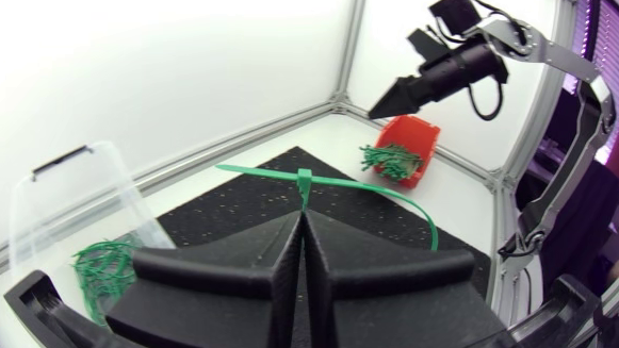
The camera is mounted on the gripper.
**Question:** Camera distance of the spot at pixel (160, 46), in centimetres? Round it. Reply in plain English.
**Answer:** 34 cm, roughly.

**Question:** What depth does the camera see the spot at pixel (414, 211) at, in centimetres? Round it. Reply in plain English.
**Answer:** It's about 53 cm away.

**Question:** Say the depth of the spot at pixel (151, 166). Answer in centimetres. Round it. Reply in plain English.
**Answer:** Roughly 45 cm.

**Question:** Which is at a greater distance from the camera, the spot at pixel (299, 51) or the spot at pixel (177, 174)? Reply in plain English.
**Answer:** The spot at pixel (299, 51) lies farther out.

